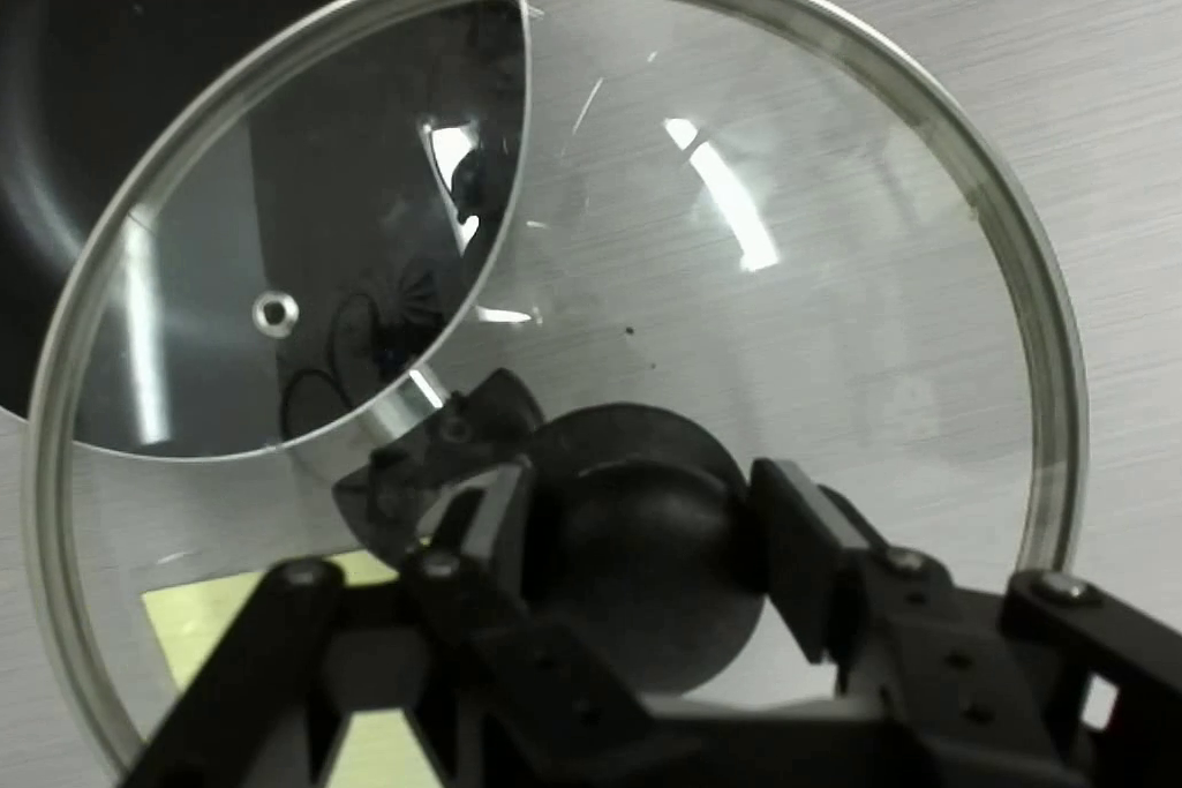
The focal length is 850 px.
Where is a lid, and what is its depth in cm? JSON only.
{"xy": [660, 203], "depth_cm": 37.5}
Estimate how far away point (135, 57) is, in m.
0.357
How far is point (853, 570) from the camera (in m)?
0.123
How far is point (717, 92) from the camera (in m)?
0.359
